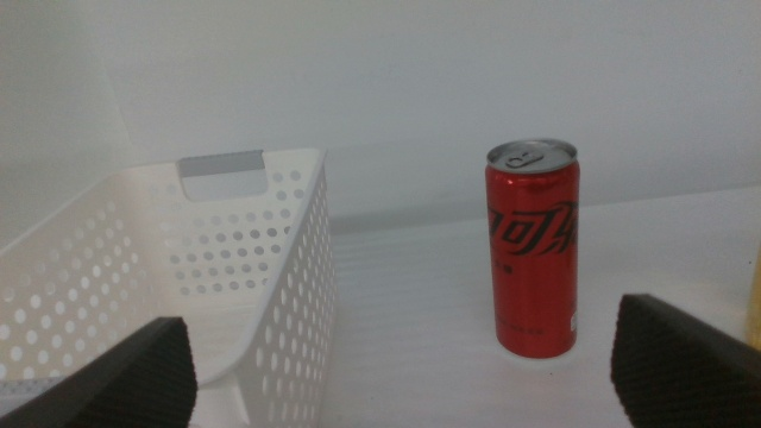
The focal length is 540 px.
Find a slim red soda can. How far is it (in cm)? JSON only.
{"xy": [532, 170], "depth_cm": 31.1}
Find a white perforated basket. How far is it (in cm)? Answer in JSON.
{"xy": [146, 253], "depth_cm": 46.3}
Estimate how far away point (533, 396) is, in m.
0.36
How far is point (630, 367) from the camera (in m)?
0.11
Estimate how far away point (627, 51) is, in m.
0.55
